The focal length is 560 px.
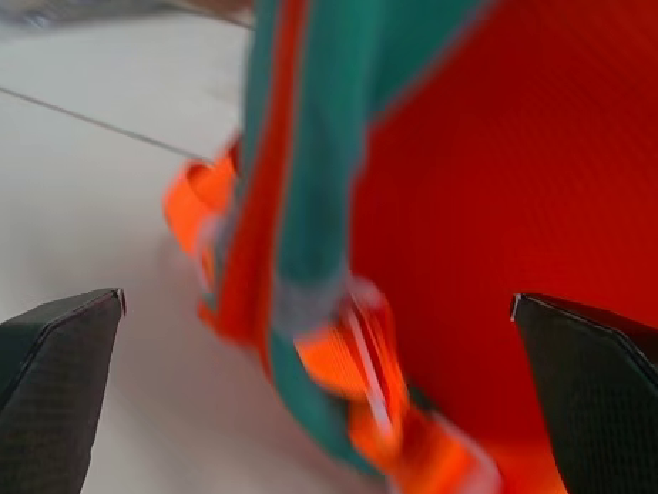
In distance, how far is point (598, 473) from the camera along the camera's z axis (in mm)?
77

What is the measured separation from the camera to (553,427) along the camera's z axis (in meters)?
0.089

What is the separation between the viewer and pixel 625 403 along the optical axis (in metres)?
0.072

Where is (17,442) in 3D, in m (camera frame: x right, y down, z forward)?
(-0.035, 0.022, 0.060)

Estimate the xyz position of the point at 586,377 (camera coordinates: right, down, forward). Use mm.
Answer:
(36, 19, 82)

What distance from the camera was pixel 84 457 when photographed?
0.267ft

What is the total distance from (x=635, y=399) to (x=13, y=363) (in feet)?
0.249

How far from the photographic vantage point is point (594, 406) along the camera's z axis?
0.079 metres

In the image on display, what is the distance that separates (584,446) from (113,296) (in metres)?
0.078

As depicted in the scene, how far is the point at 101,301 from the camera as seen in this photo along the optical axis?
0.091 m

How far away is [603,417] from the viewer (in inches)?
3.02

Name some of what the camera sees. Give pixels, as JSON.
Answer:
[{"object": "orange straps", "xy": [378, 385]}]

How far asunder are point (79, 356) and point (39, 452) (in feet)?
0.055

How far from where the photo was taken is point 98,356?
0.089 m
